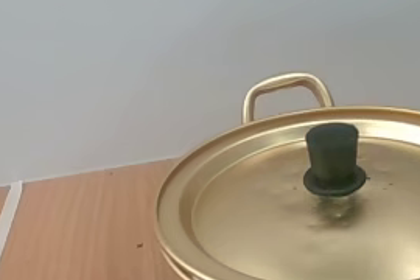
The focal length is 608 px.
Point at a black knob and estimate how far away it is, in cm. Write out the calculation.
Pixel: (332, 159)
Edges: (335, 123), (335, 196)
Size in the image = 196 - 123 = 73 px
Real size ≈ 3.2 cm
Depth = focal length · real size / size in the image = 608 · 3.2 / 73 = 26.7 cm
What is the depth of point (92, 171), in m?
0.50
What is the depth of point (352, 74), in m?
0.46
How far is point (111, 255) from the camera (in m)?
0.39
